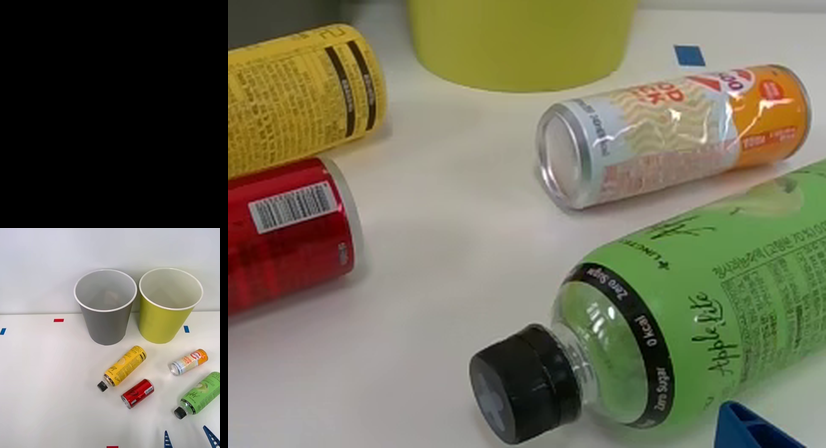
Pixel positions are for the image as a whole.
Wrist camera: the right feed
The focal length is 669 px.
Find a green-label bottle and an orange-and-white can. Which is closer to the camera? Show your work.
Green-label bottle: at (719, 302), depth ~ 19.9 cm
Orange-and-white can: at (672, 133), depth ~ 31.4 cm
Depths: 19.9 < 31.4
Closer to the camera: green-label bottle
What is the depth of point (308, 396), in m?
0.244
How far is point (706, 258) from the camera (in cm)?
20.6
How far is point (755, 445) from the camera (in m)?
0.128
